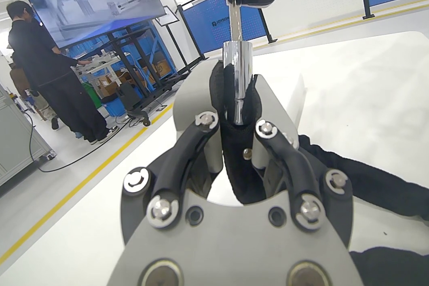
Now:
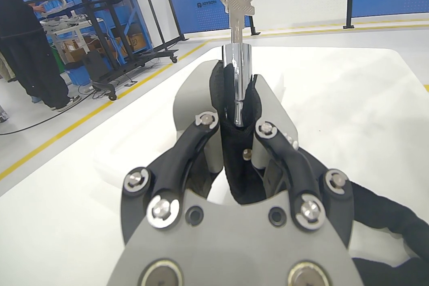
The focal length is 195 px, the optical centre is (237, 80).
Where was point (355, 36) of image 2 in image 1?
[376, 25]
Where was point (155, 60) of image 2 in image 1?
[180, 83]
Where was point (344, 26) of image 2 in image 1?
[364, 16]
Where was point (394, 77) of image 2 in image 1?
[420, 59]
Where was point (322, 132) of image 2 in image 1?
[348, 127]
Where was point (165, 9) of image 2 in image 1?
[183, 33]
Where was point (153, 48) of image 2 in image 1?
[178, 72]
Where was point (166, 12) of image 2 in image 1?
[184, 36]
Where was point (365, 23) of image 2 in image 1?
[386, 9]
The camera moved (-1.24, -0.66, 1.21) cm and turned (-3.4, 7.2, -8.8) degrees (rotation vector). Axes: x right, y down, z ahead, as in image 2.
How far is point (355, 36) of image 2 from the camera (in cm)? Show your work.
Same point in image 1: (376, 25)
Lens distortion: too large to triangulate
Depth by eye: about 242.2 cm
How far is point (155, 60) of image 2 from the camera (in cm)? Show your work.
Same point in image 1: (180, 83)
Lens distortion: small
Corrected for the turn = (180, 83) rotated by (3.4, -7.2, 8.8) degrees = (153, 60)
Shift in x = 153 - 155 = -2 px, too small to triangulate
Depth by eye: about 300.2 cm
